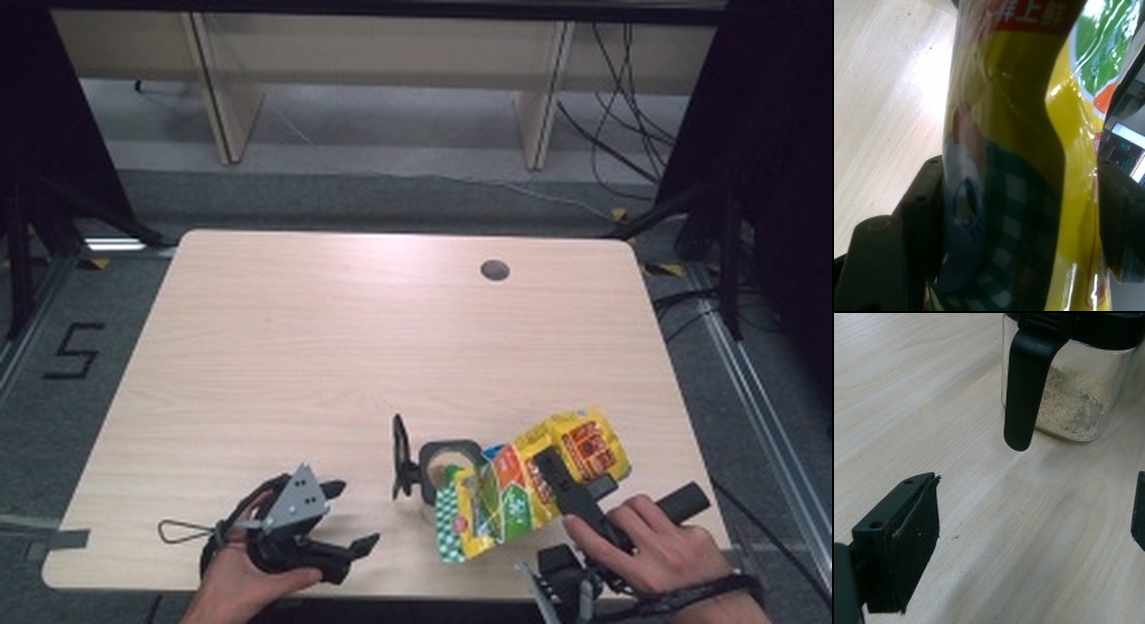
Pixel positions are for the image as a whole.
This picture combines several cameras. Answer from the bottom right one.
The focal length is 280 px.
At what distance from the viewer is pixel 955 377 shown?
221mm

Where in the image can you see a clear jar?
(1076, 391)

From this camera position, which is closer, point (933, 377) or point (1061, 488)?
point (1061, 488)

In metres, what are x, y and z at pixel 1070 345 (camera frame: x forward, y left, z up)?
(0.129, -0.038, 0.058)

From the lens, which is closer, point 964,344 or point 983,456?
point 983,456

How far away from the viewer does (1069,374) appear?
142mm

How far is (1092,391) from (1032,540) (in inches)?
3.30

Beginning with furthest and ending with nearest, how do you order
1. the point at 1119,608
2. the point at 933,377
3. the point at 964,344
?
the point at 964,344 → the point at 933,377 → the point at 1119,608

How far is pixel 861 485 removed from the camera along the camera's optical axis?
6.37 inches

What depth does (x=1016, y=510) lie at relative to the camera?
150 millimetres

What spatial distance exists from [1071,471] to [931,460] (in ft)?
0.27

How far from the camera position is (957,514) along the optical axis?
0.491ft

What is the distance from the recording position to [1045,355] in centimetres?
11.3

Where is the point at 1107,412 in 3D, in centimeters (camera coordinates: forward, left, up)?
(15.8, -6.9, 3.3)

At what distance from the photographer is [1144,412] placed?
0.19 metres

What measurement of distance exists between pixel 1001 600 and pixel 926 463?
87 millimetres

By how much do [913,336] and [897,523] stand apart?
230mm

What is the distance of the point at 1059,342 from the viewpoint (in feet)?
0.38
